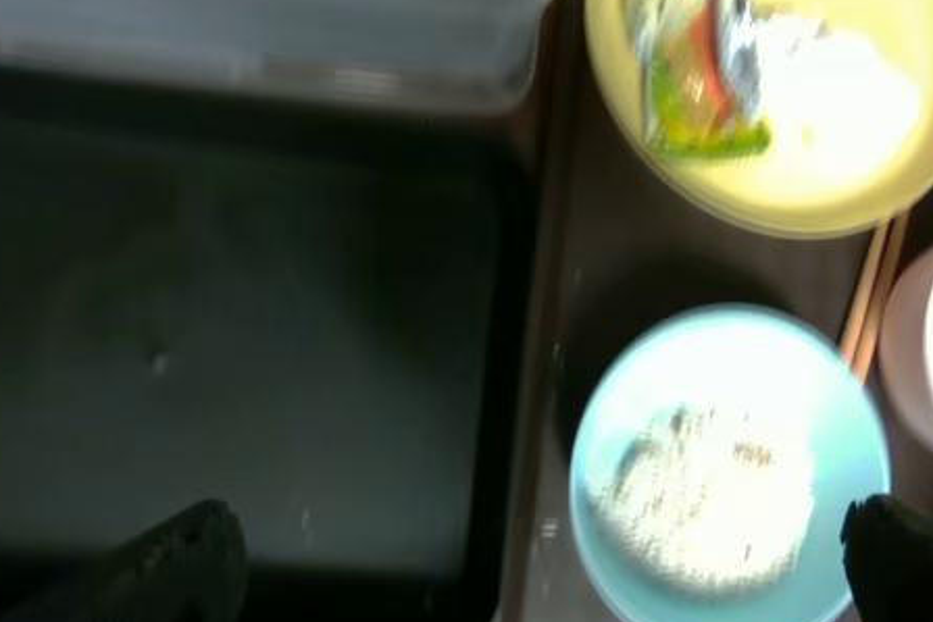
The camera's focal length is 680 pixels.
Query: Relative to where the hand is now, is the light blue bowl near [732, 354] left or right? Use a full sentence.
Result: The light blue bowl lies to the gripper's right.
Query: how far is the light blue bowl in front of gripper along the direction its pointing
Use a full sentence.
Result: The along-axis distance from the fingertips to the light blue bowl works out to 171 millimeters.
